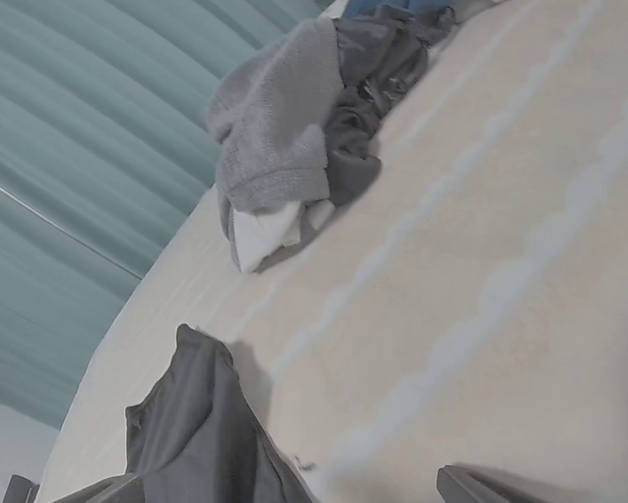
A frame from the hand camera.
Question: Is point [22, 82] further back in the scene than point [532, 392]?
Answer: Yes.

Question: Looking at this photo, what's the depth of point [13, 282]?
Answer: About 1371 mm.

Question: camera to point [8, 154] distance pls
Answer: About 1140 mm.

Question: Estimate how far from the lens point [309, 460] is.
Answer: About 123 mm.

